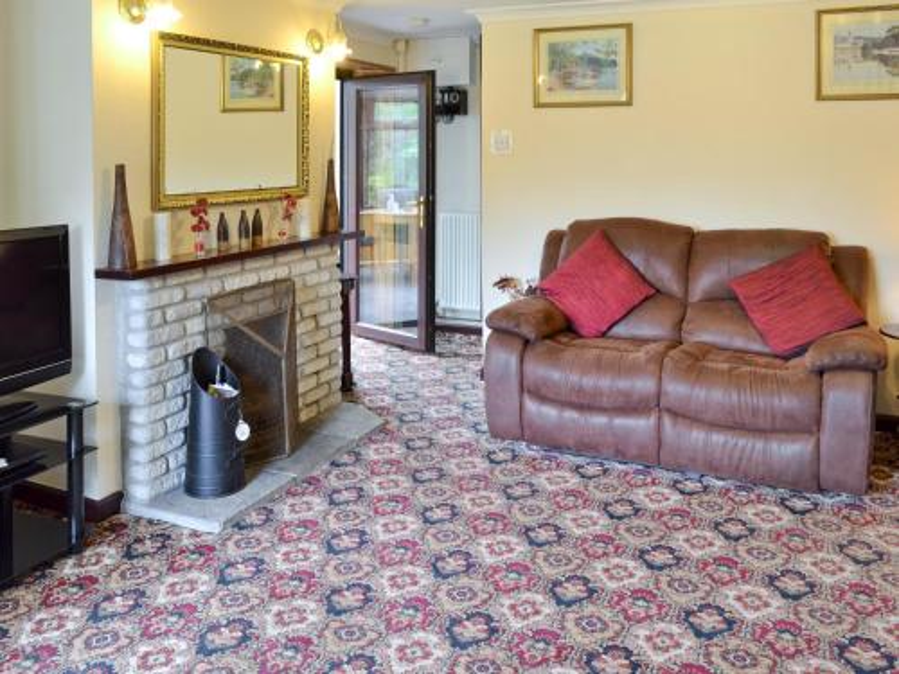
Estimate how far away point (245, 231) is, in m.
4.121
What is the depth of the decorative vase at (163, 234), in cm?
360.0
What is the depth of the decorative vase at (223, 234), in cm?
397.8
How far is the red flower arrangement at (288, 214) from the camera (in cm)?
445.3
